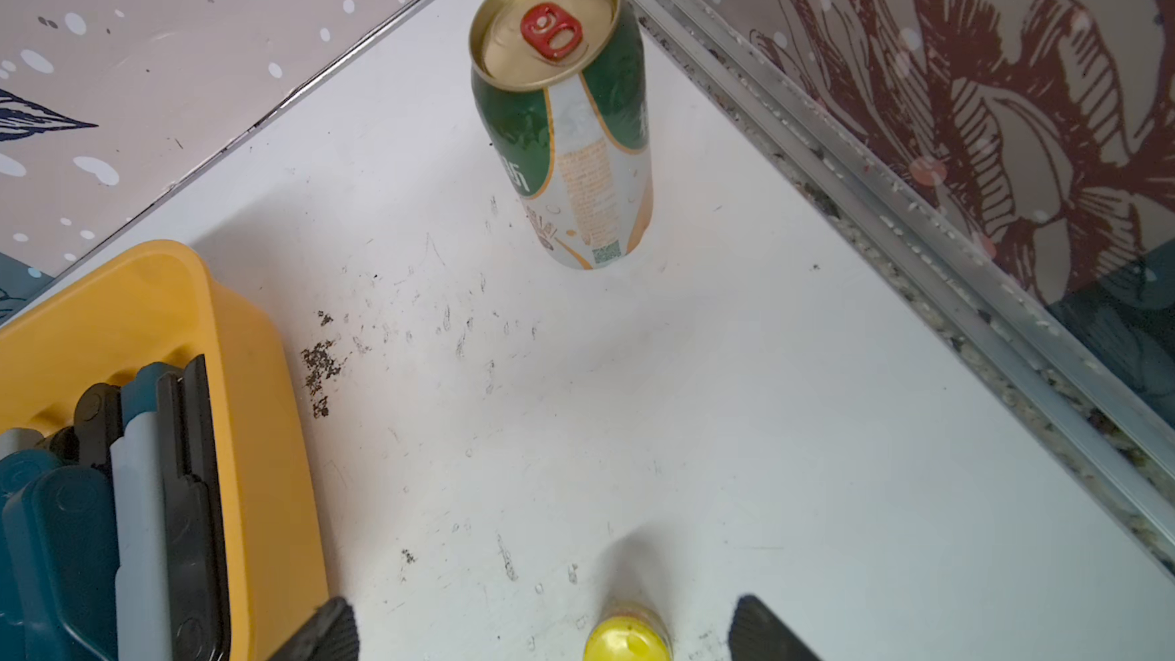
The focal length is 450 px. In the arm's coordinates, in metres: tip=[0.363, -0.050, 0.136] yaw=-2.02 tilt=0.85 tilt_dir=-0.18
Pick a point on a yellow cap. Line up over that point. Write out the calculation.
Yellow cap: at (628, 653)
Going straight down, the gripper lands at: (622, 575)
Gap right in the picture ≈ 0.005 m
Gap up in the picture ≈ -0.022 m
Picture right, in the arm's axes = (cos(yaw), sin(yaw)) = (cos(-2.02), sin(-2.02)) = (-0.434, -0.901)
Picture up, in the arm's axes = (-sin(yaw), cos(yaw)) = (0.901, -0.434)
Move = gap right × picture right + gap up × picture up = 0.005 × (-0.434, -0.901) + (-0.022) × (0.901, -0.434) = (-0.022, 0.005) m
Goal = tip + move = (0.363, -0.050) + (-0.022, 0.005) = (0.341, -0.045) m
Length of the move = √((-0.022)² + 0.005²) = 0.023 m
Lined up already (within 0.02 m)? 0.023 ≥ 0.02, so no
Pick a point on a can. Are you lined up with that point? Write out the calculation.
Can: at (557, 47)
Going straight down, the gripper lands at: (622, 575)
Gap right in the picture ≈ 0.001 m
Gap up in the picture ≈ 0.160 m
Picture right, in the arm's axes = (cos(yaw), sin(yaw)) = (cos(-2.02), sin(-2.02)) = (-0.434, -0.901)
Picture up, in the arm's axes = (-sin(yaw), cos(yaw)) = (0.901, -0.434)
Move = gap right × picture right + gap up × picture up = 0.001 × (-0.434, -0.901) + 0.160 × (0.901, -0.434) = (0.144, -0.070) m
Goal = tip + move = (0.363, -0.050) + (0.144, -0.070) = (0.507, -0.120) m
Length of the move = √(0.144² + (-0.070)²) = 0.160 m
Lined up (within 0.02 m)? 0.160 ≥ 0.02, so no
